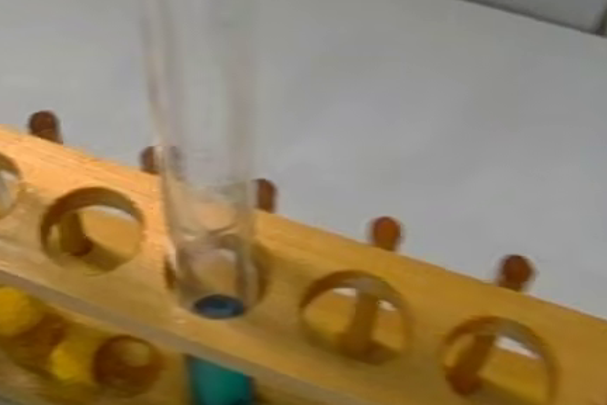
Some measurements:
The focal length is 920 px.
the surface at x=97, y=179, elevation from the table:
3.4 in
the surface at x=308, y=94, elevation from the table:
0.0 in
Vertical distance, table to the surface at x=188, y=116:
5.6 in
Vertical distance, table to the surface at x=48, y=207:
3.4 in
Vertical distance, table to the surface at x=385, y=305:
3.2 in
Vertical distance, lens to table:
10.0 in
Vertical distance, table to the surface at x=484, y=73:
0.0 in
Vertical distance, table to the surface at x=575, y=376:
3.4 in
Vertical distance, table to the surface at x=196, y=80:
5.9 in
